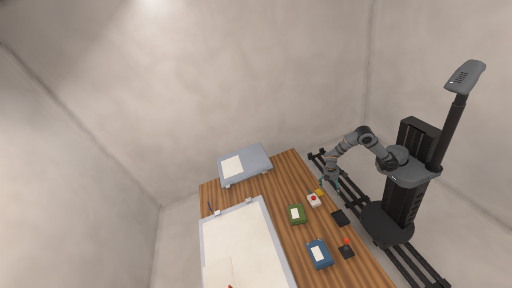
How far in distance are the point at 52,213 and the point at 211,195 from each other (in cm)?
121.8

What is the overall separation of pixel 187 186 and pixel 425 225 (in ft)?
9.551

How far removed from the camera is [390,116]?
2.697 meters

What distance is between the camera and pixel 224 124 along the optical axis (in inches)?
104.15

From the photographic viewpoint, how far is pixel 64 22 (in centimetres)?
171.1

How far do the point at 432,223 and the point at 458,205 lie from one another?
1.200 ft

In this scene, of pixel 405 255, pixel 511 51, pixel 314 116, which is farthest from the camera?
pixel 314 116

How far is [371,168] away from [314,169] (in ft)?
2.396

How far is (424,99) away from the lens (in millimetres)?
2147

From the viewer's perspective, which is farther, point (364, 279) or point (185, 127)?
point (185, 127)

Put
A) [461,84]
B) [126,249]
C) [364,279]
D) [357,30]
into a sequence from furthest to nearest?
[357,30], [126,249], [364,279], [461,84]

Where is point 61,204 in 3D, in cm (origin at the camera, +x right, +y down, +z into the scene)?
(-157.9, 49.1, 165.2)

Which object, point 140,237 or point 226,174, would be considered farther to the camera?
point 140,237

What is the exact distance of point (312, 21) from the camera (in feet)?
7.340

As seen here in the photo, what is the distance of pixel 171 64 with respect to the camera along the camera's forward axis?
209.9 centimetres

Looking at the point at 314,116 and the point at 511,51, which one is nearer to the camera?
the point at 511,51

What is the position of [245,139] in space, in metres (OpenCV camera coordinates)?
(-0.148, -0.063, 2.865)

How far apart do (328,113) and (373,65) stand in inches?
32.09

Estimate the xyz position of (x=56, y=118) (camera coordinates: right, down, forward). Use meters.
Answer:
(-1.883, -0.241, 1.921)

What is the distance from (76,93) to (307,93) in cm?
257.3

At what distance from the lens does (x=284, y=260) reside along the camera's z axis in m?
1.400

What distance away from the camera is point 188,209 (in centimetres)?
298.0

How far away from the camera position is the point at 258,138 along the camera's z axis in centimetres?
291.6
